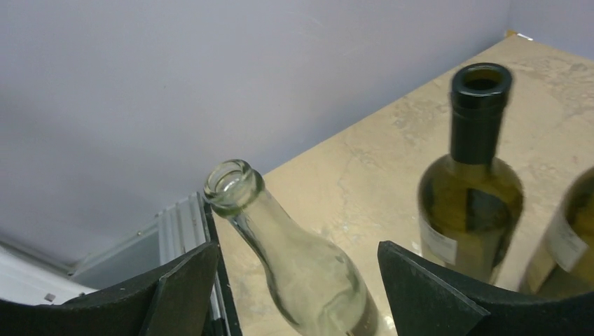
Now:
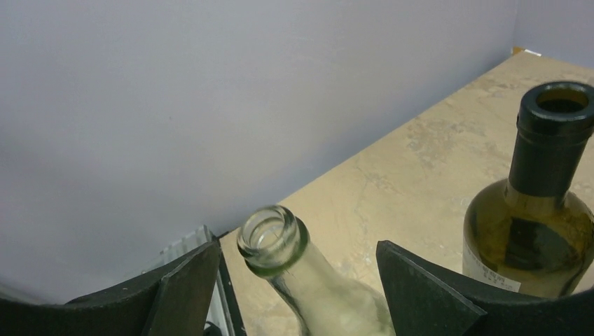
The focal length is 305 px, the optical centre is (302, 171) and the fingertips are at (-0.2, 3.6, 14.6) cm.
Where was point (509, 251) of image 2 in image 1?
[451, 215]
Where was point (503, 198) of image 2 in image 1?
[445, 167]
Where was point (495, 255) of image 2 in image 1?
[440, 219]
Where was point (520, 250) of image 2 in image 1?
[459, 213]
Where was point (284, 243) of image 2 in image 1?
[240, 187]
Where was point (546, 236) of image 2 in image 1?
[479, 201]
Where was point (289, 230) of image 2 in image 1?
[244, 177]
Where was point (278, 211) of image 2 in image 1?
[239, 164]
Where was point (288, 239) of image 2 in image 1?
[244, 185]
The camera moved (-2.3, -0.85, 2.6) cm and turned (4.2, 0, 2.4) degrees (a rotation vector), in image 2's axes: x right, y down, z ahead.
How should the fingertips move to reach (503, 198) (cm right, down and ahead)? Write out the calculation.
Match in image 1: (445, 167)
Lens distortion: small
With the camera's turn undone = (445, 167) rotated by (-4.2, 0, -2.4) degrees = (445, 183)
Parallax in x = 445 - 503 = -58 px
Pixels from centre = 445 - 302 = 143 px
Depth = (focal length · move right - pixels from centre · move ahead) / parallax = (305 · (-2.3) - 143 · 2.6) / (-58) = (-701.5 - 371.8) / (-58) = -1073.3 / (-58) = 18.5 cm
Right of the camera ≈ 12.4 cm
Down from the camera ≈ 1.6 cm
From the fingertips = (right, down, depth) - fingertips = (12.4, 1.6, 18.5) - (-0.2, 3.6, 14.6) = (12.6, -2.0, 3.9) cm
Between the fingers? no
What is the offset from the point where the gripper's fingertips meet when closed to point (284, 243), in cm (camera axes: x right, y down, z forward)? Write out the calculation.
Match in image 1: (240, 187)
Lens distortion: small
With the camera's turn undone = (240, 187) rotated by (-4.2, 0, -2.4) degrees = (241, 212)
Parallax in x = 241 - 284 = -43 px
Pixels from centre = 241 - 302 = -61 px
Depth = (focal length · move right - pixels from centre · move ahead) / parallax = (305 · (-2.3) - (-61) · 2.6) / (-43) = (-701.5 - (-158.6)) / (-43) = -542.9 / (-43) = 12.6 cm
Right of the camera = (x - centre x) · depth / focal length = (284 - 302) · 12.6 / 305 = -0.7 cm
Down from the camera = (y - centre y) · depth / focal length = (243 - 171) · 12.6 / 305 = 3.0 cm
From the fingertips = (right, down, depth) - fingertips = (-0.7, 3.0, 12.6) - (-0.2, 3.6, 14.6) = (-0.5, -0.6, -2.0) cm
Between the fingers? no
